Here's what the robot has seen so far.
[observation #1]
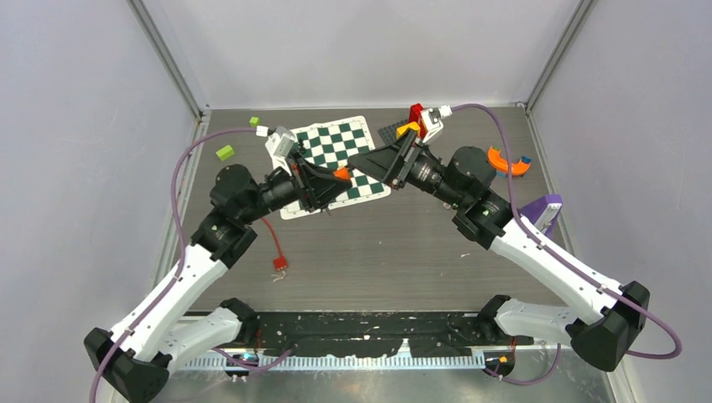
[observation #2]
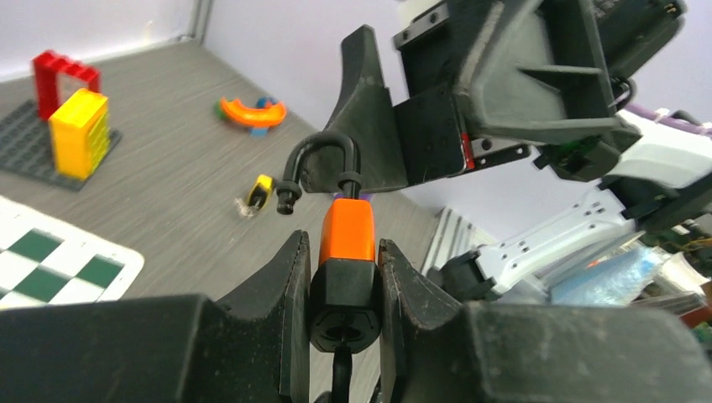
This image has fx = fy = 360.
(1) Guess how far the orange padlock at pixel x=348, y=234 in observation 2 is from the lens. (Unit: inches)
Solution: 4.7
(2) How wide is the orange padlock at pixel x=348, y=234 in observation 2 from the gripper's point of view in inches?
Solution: 0.7
